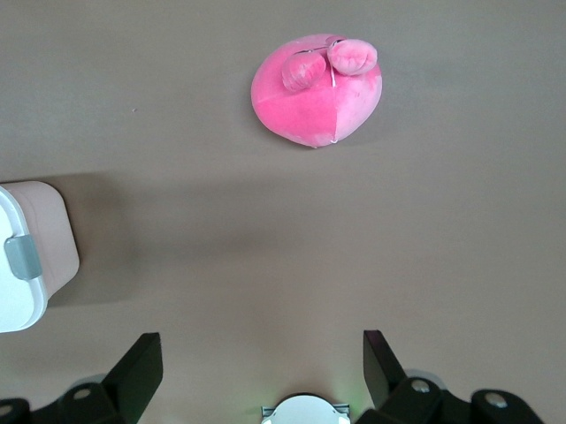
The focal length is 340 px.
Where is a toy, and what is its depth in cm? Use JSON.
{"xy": [317, 93], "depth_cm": 42.3}
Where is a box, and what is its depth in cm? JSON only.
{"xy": [35, 257], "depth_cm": 49.8}
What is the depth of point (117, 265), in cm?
65.5
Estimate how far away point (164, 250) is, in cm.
64.3
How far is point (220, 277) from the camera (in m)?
0.653
